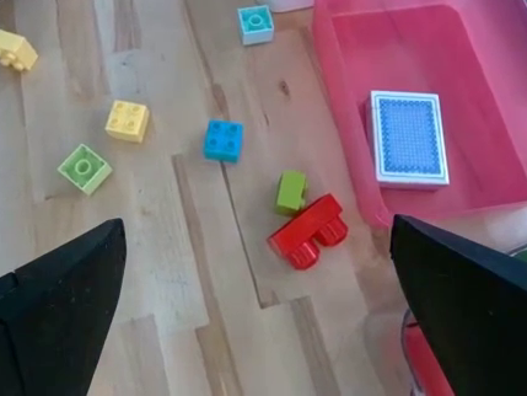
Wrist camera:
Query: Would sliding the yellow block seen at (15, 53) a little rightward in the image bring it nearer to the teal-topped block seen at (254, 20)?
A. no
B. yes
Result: B. yes
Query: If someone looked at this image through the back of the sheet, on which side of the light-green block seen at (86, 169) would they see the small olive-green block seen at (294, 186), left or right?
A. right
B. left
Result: B. left
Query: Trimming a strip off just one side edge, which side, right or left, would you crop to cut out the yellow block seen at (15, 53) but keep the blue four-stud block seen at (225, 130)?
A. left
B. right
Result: A. left
